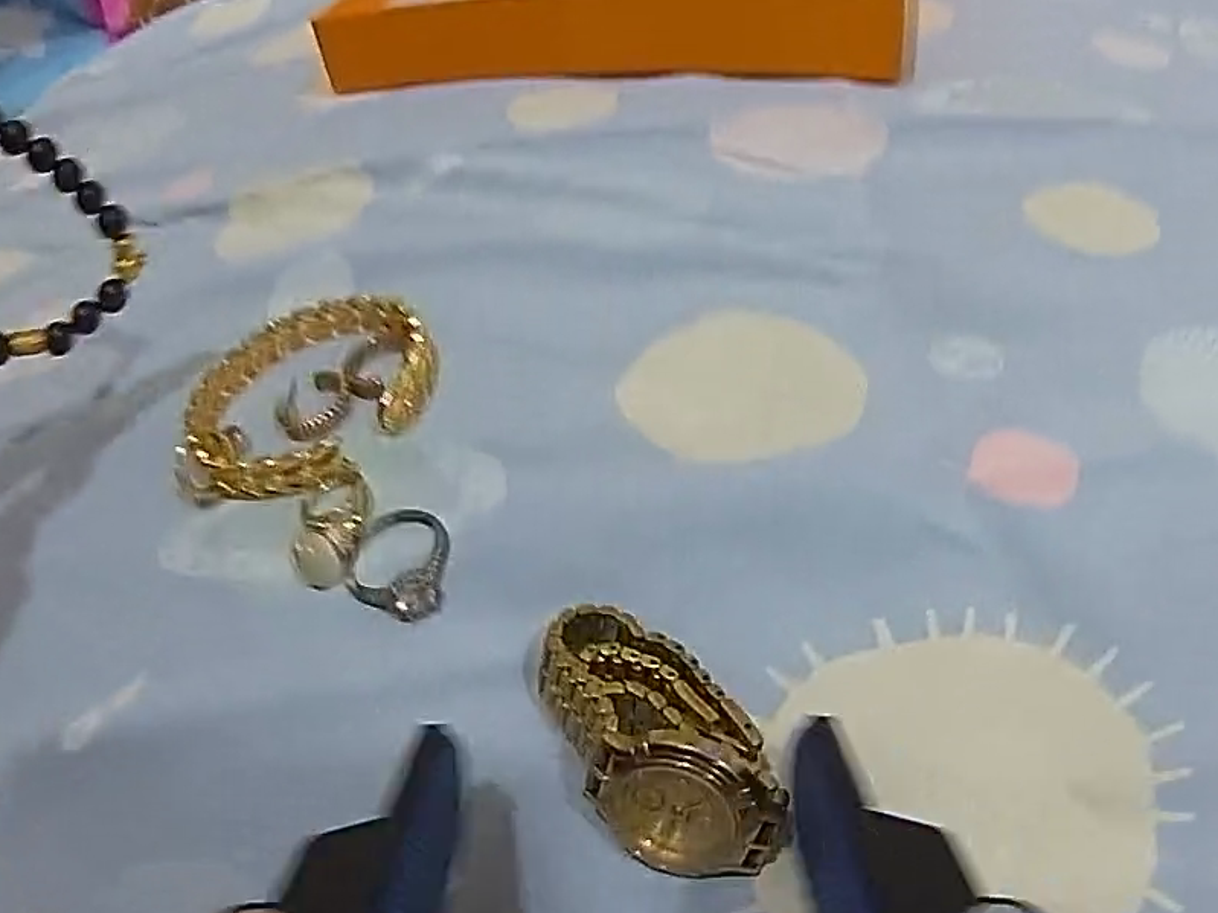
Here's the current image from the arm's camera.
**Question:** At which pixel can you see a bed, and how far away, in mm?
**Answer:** <1083, 441>, 160 millimeters

